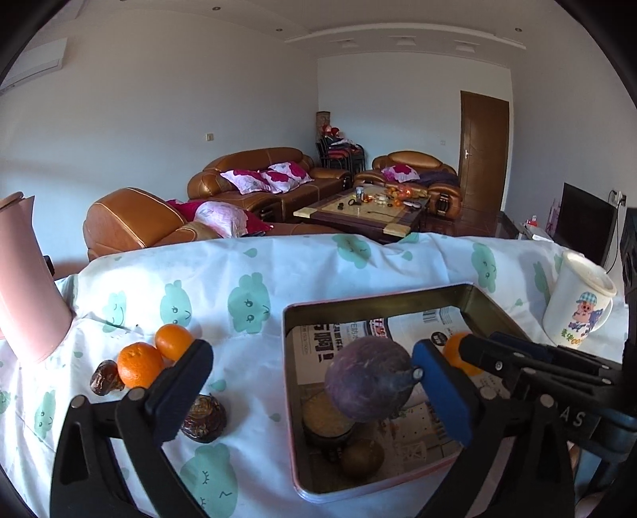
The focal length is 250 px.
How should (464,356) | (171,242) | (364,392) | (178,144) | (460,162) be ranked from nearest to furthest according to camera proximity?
(364,392), (464,356), (171,242), (178,144), (460,162)

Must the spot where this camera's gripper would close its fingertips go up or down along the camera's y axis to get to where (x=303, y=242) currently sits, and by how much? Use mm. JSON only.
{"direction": "up", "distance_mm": 68}

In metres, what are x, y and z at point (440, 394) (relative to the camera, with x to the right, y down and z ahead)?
(0.050, 0.047, 0.076)

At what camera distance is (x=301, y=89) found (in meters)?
3.33

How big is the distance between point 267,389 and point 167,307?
0.506 ft

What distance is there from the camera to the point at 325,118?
390.0cm

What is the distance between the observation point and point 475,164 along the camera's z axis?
3126 millimetres

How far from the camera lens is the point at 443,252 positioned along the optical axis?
261 mm

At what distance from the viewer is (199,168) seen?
2325 mm

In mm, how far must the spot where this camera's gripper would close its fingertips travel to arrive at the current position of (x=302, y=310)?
74

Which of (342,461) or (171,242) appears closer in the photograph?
(342,461)

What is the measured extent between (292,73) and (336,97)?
3.200ft

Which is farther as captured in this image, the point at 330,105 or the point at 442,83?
the point at 330,105

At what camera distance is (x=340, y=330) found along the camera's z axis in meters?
0.22

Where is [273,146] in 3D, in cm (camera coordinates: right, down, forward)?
(-55.4, -184.7, 320.9)

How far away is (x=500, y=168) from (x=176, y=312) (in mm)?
4647

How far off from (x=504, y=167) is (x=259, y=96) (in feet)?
13.25

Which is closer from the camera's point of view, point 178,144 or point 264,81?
point 178,144

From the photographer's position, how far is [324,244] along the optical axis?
0.847 ft

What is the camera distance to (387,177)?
3.17 meters

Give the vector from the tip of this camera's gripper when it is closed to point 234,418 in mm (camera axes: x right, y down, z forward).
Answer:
(-57, 74, 21)

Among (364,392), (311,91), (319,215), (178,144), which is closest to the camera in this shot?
(364,392)

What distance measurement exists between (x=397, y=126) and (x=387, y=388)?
4.44 meters

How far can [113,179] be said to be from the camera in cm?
151.3

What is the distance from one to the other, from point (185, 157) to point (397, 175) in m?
2.72

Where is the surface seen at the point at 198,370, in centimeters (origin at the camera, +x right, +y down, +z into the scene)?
(-4.7, 4.1, 8.8)

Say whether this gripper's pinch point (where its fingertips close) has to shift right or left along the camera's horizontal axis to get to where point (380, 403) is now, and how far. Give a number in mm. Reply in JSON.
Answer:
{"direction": "right", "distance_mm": 32}
